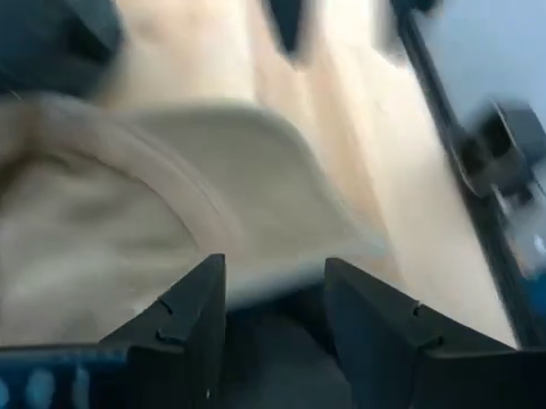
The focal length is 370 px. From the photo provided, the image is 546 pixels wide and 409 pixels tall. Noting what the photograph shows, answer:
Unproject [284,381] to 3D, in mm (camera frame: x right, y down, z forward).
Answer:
(6, 100, 207)

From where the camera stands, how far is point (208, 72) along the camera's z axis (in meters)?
0.32

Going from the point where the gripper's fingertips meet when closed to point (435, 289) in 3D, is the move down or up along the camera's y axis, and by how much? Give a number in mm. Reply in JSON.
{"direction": "down", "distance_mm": 40}

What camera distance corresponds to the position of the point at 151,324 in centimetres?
6.3

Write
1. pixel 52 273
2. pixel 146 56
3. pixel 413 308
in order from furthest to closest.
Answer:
pixel 146 56 > pixel 52 273 > pixel 413 308

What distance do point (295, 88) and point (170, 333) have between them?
301 mm

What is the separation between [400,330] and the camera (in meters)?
0.07

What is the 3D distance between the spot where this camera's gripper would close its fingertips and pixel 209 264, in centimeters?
2.4

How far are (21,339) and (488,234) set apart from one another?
1.069 ft

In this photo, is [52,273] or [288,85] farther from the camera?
[288,85]

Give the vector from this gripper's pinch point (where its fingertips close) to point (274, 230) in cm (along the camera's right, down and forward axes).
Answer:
(-0.2, -0.3, 13.2)

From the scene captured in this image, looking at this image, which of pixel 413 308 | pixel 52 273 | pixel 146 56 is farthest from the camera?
pixel 146 56

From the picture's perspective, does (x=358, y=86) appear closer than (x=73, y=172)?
No

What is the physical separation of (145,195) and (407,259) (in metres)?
0.19

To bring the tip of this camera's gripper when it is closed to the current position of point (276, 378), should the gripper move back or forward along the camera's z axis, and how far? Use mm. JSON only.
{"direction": "forward", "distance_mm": 97}

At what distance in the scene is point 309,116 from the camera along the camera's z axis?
1.050 feet

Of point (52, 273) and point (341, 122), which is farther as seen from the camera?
point (341, 122)

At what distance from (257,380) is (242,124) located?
167 millimetres

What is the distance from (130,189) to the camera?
0.24 metres

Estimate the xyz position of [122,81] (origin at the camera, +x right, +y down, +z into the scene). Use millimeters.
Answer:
(-122, -100, 289)

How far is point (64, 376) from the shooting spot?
0.111 ft

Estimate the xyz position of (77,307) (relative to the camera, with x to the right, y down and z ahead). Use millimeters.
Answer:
(-108, 57, 194)

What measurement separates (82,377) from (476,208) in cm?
33.4

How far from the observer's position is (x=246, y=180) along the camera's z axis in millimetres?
255

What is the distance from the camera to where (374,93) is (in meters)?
0.35

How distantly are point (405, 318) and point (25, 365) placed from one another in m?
0.06

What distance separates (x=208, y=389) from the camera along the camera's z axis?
78 millimetres
